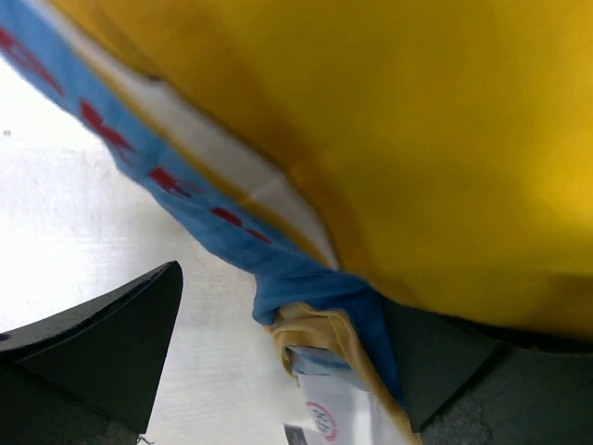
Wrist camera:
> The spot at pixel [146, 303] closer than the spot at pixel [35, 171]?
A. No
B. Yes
B
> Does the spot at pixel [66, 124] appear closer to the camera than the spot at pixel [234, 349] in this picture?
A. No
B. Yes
B
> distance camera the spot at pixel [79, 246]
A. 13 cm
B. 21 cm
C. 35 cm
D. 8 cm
B
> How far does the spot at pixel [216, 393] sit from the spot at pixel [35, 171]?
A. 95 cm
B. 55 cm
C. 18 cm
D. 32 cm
C
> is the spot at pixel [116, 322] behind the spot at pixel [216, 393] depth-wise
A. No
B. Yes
A
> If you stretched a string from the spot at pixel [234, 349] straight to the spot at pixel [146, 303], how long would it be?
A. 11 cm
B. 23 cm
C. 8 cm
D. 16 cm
D
